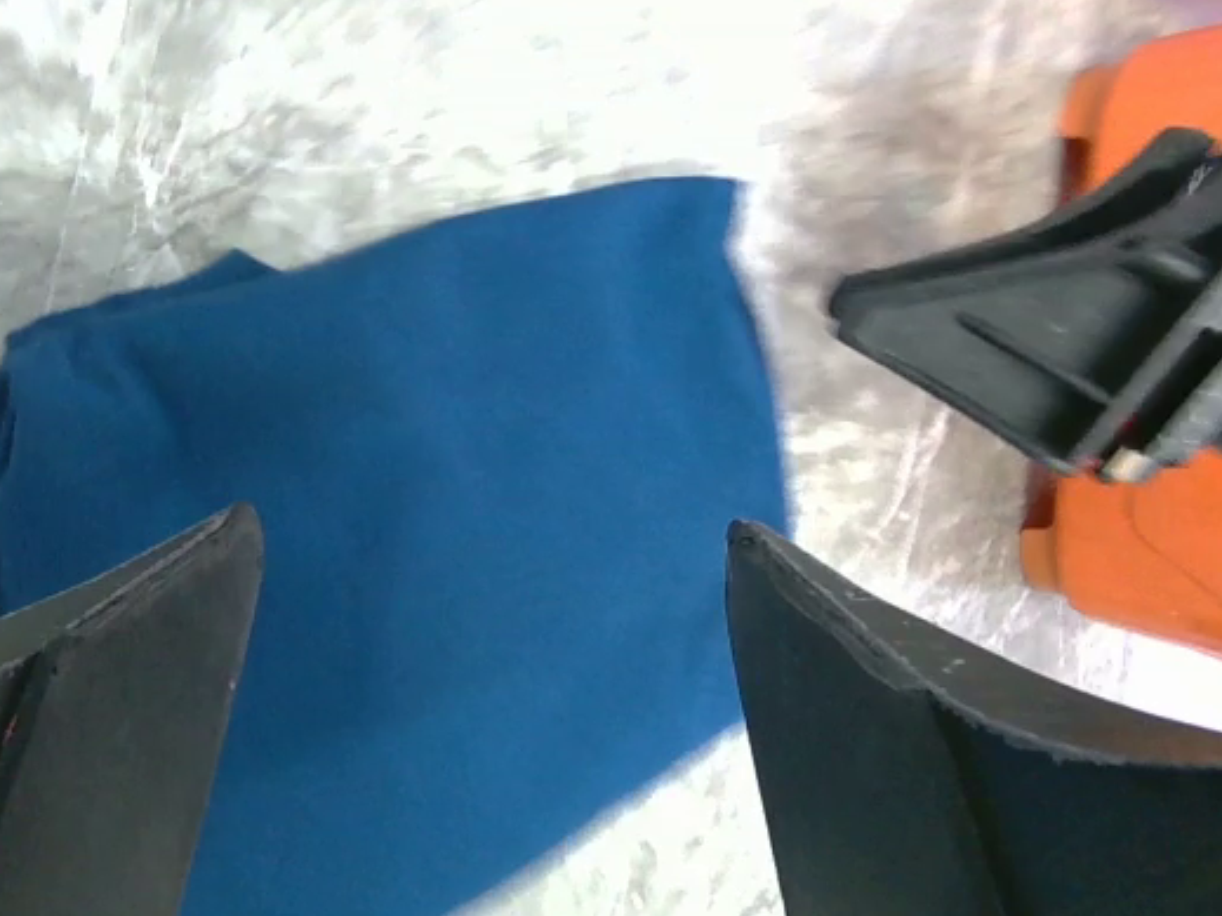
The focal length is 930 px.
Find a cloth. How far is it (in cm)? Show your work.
Pixel: (495, 427)
Endpoints: (331, 263), (450, 909)
Apparent span = √((450 − 331)² + (909 − 263)²) = 657 px
Physical span ≈ 18.8 cm
Depth = focal length × physical span / apparent span = 930 × 18.8 / 657 = 26.6 cm
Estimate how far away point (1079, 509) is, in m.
0.531
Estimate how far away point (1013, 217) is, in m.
0.512
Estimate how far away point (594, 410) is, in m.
0.298
